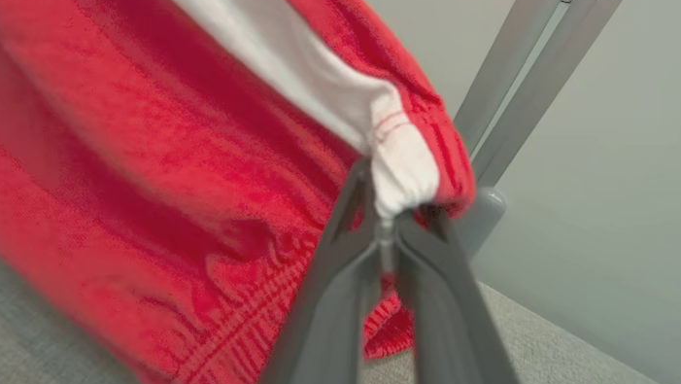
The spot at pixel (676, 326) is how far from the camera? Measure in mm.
About 490 millimetres.
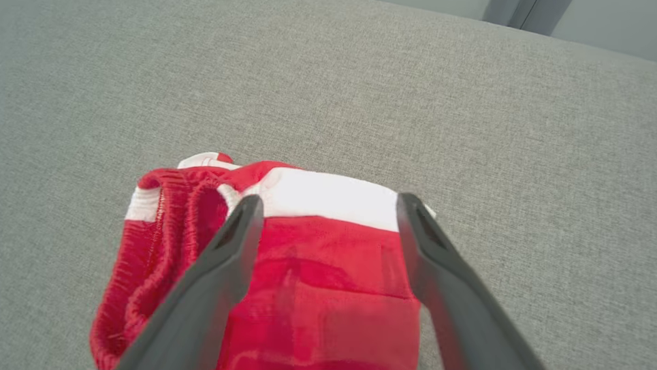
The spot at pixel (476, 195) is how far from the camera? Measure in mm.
About 214 millimetres.
